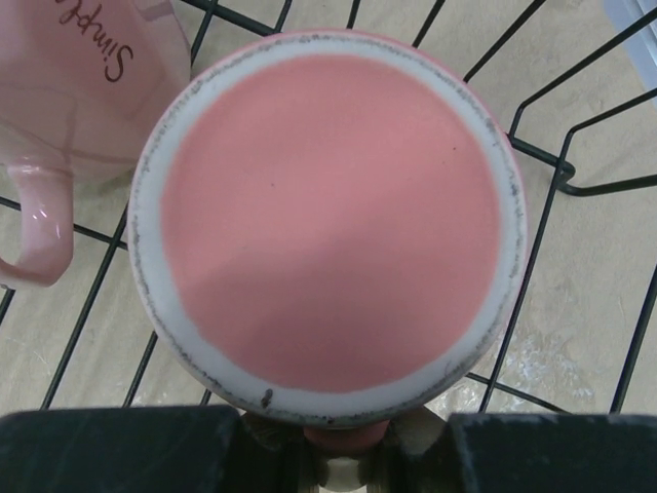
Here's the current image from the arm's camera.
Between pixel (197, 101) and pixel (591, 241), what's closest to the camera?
pixel (197, 101)
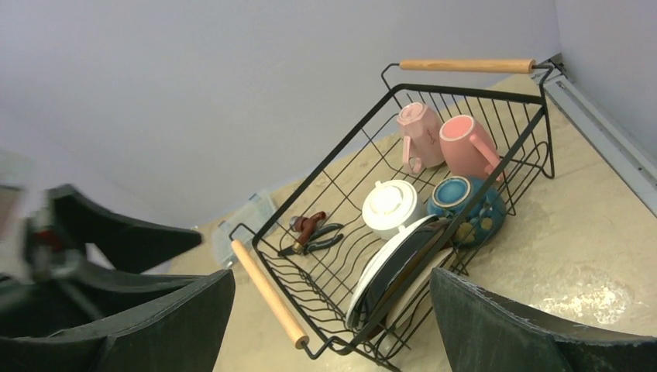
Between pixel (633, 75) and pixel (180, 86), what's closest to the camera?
pixel (633, 75)
